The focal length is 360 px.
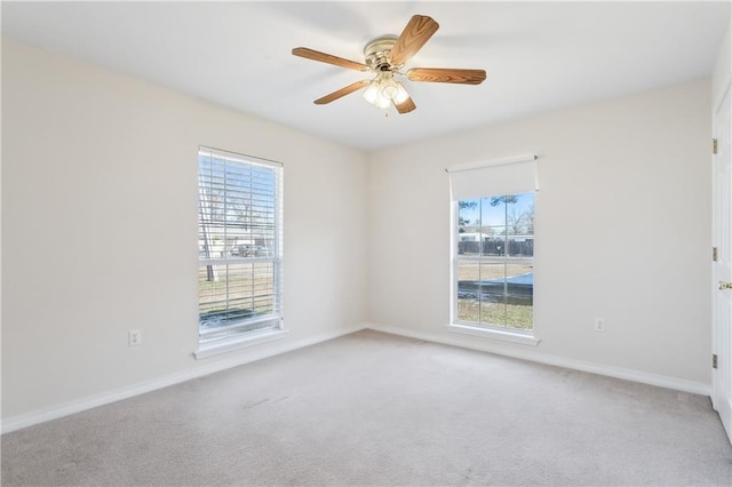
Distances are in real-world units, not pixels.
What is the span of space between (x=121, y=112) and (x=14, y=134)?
674 millimetres

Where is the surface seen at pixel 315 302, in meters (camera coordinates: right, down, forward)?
(-0.62, 0.71, 4.34)

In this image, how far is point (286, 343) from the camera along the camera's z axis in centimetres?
399

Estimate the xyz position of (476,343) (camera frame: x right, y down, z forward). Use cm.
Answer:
(124, 112, 403)

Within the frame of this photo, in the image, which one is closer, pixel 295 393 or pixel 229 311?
pixel 295 393

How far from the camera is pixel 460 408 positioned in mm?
2564

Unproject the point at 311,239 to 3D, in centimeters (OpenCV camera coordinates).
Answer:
(-65, -5, 429)

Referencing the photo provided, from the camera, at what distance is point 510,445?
210 centimetres

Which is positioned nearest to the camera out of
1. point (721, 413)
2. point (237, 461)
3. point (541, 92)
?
point (237, 461)

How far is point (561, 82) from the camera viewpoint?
288cm

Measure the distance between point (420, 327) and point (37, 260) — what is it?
12.2 feet

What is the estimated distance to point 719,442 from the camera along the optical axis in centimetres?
210

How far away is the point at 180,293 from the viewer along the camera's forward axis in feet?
10.3

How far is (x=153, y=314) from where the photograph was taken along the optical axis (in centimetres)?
296

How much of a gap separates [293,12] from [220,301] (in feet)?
8.38

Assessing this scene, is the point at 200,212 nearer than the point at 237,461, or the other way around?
the point at 237,461

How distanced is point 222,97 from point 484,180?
2773 millimetres

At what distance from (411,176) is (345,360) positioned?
7.86 feet

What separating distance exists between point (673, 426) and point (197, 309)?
12.0ft

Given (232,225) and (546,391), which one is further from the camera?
(232,225)

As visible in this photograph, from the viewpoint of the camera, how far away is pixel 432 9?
1991 mm

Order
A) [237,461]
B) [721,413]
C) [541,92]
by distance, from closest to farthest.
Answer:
1. [237,461]
2. [721,413]
3. [541,92]

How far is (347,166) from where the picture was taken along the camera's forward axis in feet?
15.6
